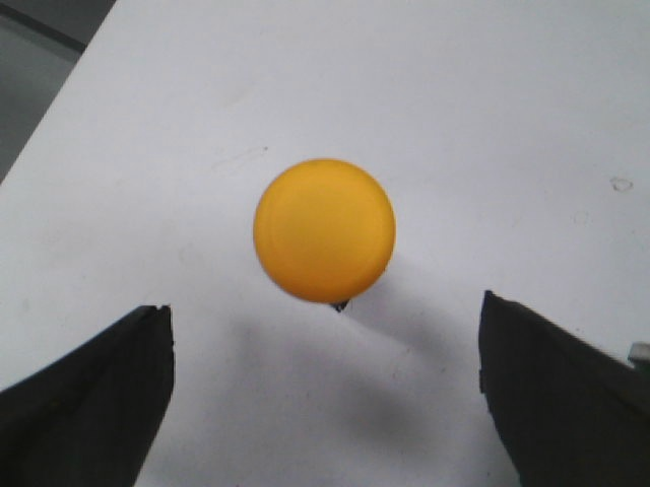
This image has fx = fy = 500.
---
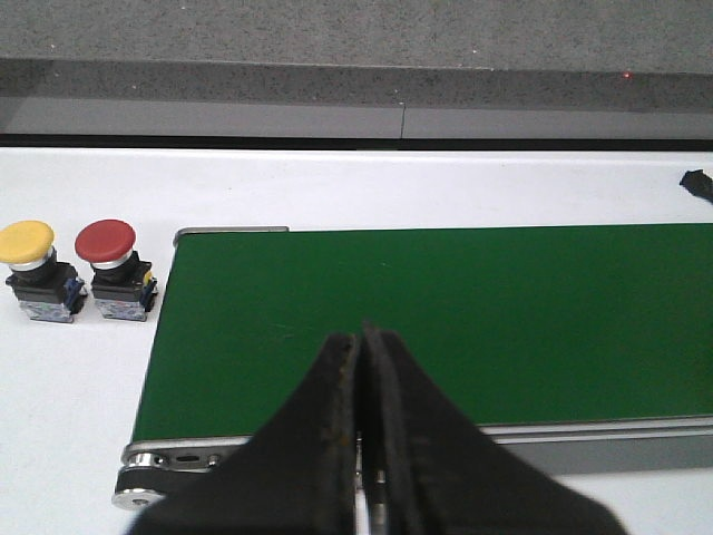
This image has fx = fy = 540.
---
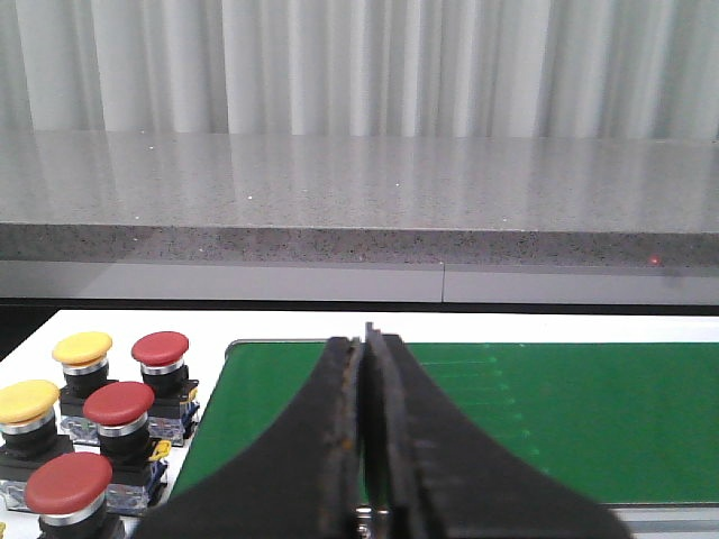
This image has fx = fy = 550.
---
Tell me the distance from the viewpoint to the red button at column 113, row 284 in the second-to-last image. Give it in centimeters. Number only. 38.9
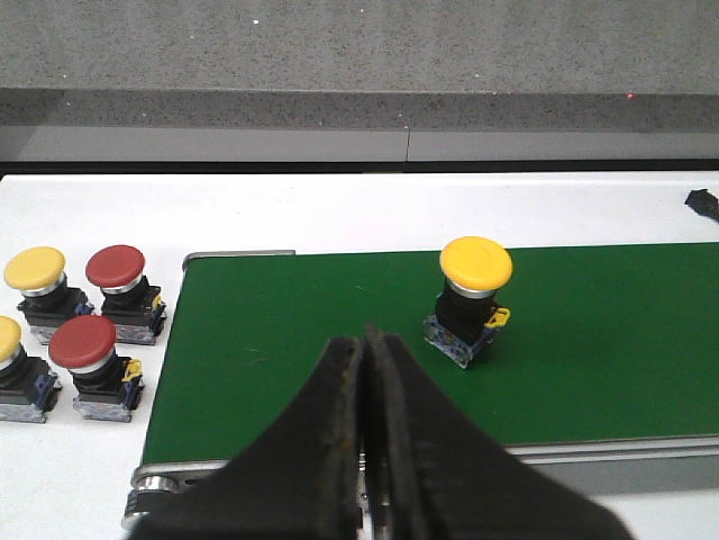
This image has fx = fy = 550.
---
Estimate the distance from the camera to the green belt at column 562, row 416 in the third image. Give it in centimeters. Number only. 32.3
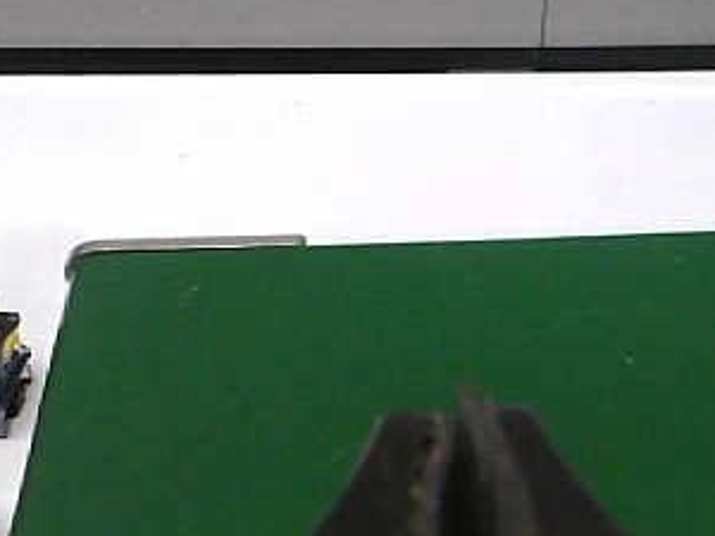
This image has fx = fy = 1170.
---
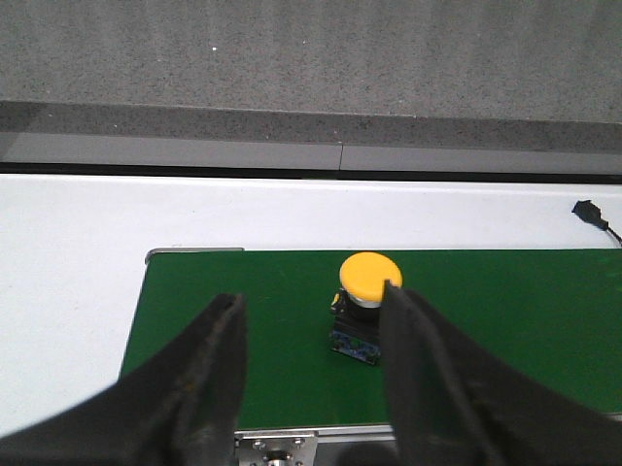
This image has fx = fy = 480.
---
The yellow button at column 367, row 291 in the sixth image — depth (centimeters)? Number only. 28.1
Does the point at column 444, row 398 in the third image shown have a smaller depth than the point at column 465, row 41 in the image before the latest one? yes
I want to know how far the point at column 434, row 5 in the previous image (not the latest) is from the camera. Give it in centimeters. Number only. 55.5
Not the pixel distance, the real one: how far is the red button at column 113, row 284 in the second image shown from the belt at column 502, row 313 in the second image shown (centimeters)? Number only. 26.9
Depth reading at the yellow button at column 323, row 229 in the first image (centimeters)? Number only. 13.2
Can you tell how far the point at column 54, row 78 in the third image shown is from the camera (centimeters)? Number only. 103.0
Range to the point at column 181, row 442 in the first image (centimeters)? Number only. 19.2
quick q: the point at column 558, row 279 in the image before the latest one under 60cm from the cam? yes
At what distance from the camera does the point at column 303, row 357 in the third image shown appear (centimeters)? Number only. 38.1
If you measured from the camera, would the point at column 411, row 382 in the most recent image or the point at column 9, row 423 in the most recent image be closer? point at column 411, row 382 in the most recent image
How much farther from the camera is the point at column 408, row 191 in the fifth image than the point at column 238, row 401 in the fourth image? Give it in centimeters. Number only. 20.6
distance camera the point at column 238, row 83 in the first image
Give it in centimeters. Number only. 22.0
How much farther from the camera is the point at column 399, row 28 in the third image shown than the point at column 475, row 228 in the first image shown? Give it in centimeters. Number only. 79.3
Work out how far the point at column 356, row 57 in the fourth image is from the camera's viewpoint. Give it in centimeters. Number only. 56.2
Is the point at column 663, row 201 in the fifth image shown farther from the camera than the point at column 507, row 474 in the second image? yes
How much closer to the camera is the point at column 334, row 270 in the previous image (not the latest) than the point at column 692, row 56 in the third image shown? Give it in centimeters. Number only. 59.7
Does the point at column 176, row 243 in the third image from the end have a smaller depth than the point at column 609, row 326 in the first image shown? no
